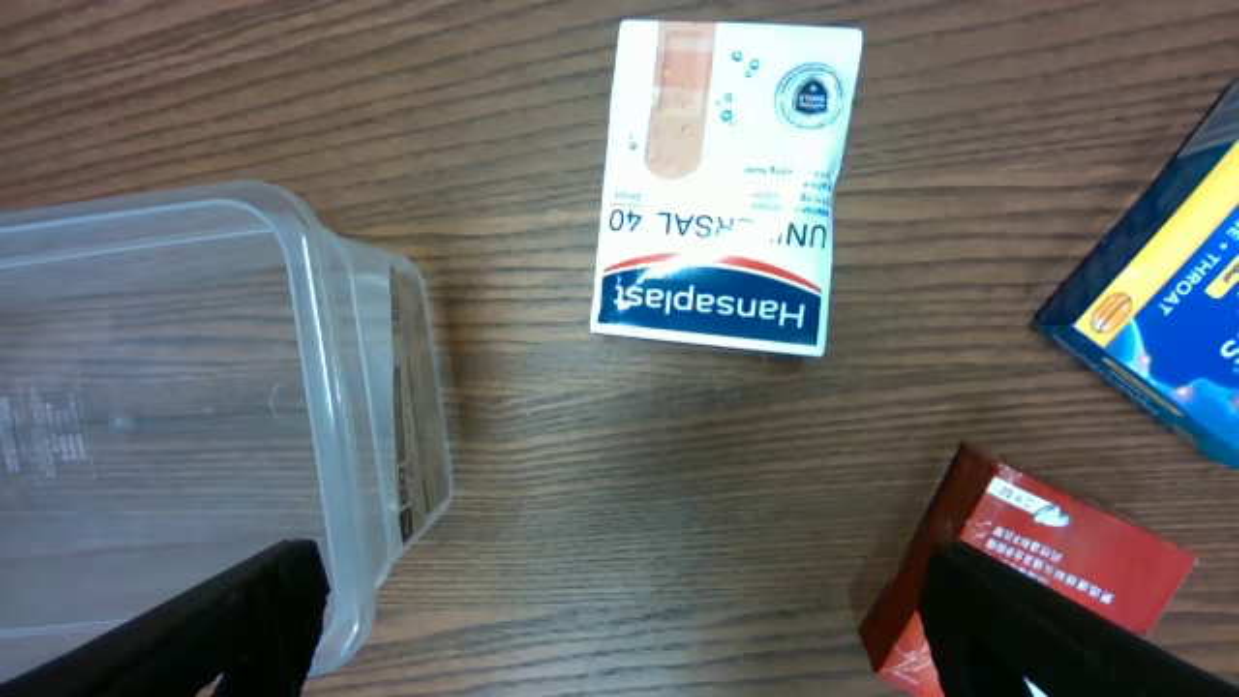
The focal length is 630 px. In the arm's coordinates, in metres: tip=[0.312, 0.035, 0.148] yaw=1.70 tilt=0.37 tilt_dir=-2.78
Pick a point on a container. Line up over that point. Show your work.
Container: at (221, 393)
Spot straight below the gripper: (650, 405)
Offset right in the picture ~ -0.189 m
Offset up in the picture ~ 0.000 m
Picture right, in the arm's axes = (cos(yaw), sin(yaw)) = (cos(1.70), sin(1.70)) = (-0.129, 0.992)
Picture up, in the arm's axes = (-sin(yaw), cos(yaw)) = (-0.992, -0.129)
Move = offset right * picture right + offset up * picture up = -0.189 * (-0.129, 0.992) + 0.000 * (-0.992, -0.129) = (0.024, -0.187) m
Target = tip + move = (0.312, 0.035) + (0.024, -0.187) = (0.336, -0.152) m
Length of the move = sqrt(0.024**2 + (-0.187)**2) = 0.189 m
Lined up already (within 0.02 m)? 0.189 >= 0.02, so no
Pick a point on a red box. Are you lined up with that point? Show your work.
Red box: at (1059, 541)
Spot straight below the gripper: (650, 405)
Offset right in the picture ~ 0.139 m
Offset up in the picture ~ -0.037 m
Picture right, in the arm's axes = (cos(yaw), sin(yaw)) = (cos(1.70), sin(1.70)) = (-0.129, 0.992)
Picture up, in the arm's axes = (-sin(yaw), cos(yaw)) = (-0.992, -0.129)
Move = offset right * picture right + offset up * picture up = 0.139 * (-0.129, 0.992) + (-0.037) * (-0.992, -0.129) = (0.019, 0.143) m
Target = tip + move = (0.312, 0.035) + (0.019, 0.143) = (0.331, 0.178) m
Length of the move = sqrt(0.019**2 + 0.143**2) = 0.144 m
Lined up (within 0.02 m)? 0.144 >= 0.02, so no
